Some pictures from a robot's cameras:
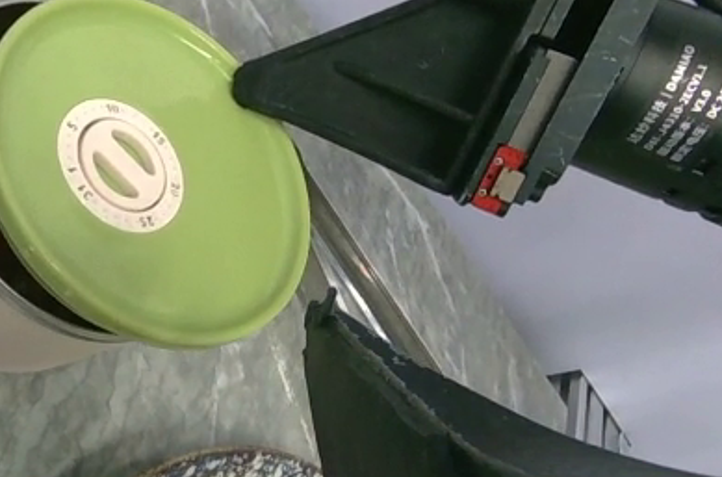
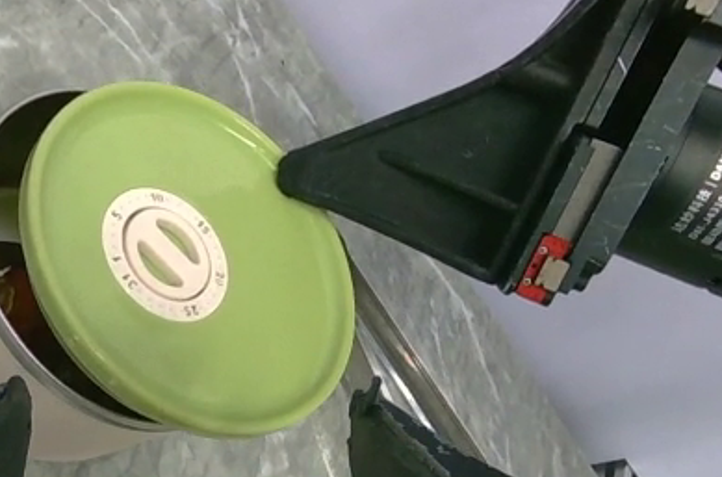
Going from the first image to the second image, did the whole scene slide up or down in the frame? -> down
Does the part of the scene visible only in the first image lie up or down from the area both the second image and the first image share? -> down
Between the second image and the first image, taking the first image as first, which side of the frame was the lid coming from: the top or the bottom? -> the top
